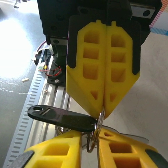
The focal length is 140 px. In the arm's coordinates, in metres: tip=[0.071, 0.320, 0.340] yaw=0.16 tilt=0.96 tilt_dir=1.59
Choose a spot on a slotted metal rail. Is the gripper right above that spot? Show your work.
Slotted metal rail: pixel (46, 102)
Where the gripper would land: (89, 136)
Offset right in the picture ≈ -0.070 m
Offset up in the picture ≈ 0.143 m
Picture right, in the arm's axes = (cos(yaw), sin(yaw)) = (cos(0.16), sin(0.16)) = (0.987, 0.159)
Picture up, in the arm's axes = (-sin(yaw), cos(yaw)) = (-0.159, 0.987)
Move = offset right × picture right + offset up × picture up = -0.070 × (0.987, 0.159) + 0.143 × (-0.159, 0.987) = (-0.092, 0.130) m
Target = tip + move = (0.071, 0.320) + (-0.092, 0.130) = (-0.021, 0.450) m
Distance to move = √((-0.092)² + 0.130²) = 0.159 m
Lined up (within 0.02 m)? 0.159 ≥ 0.02, so no
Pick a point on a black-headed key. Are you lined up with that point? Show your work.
Black-headed key: pixel (60, 117)
Where the gripper would land: (89, 136)
Offset right in the picture ≈ -0.019 m
Offset up in the picture ≈ 0.011 m
Picture right, in the arm's axes = (cos(yaw), sin(yaw)) = (cos(0.16), sin(0.16)) = (0.987, 0.159)
Picture up, in the arm's axes = (-sin(yaw), cos(yaw)) = (-0.159, 0.987)
Move = offset right × picture right + offset up × picture up = -0.019 × (0.987, 0.159) + 0.011 × (-0.159, 0.987) = (-0.021, 0.008) m
Target = tip + move = (0.071, 0.320) + (-0.021, 0.008) = (0.050, 0.328) m
Distance to move = √((-0.021)² + 0.008²) = 0.022 m
Lined up (within 0.02 m)? 0.022 ≥ 0.02, so no
